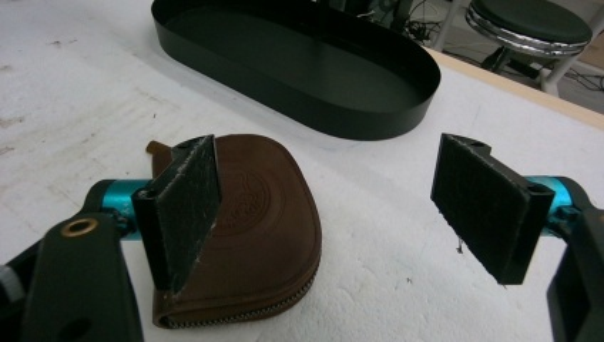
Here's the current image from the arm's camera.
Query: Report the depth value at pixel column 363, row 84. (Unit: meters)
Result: 0.301 meters
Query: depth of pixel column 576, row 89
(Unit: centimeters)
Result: 162.8 centimeters
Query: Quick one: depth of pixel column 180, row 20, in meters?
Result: 0.344 meters
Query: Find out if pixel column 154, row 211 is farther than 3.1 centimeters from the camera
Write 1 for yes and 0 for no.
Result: 1
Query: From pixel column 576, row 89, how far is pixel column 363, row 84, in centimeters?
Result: 195.6 centimeters
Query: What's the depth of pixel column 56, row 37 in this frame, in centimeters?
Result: 30.0 centimeters
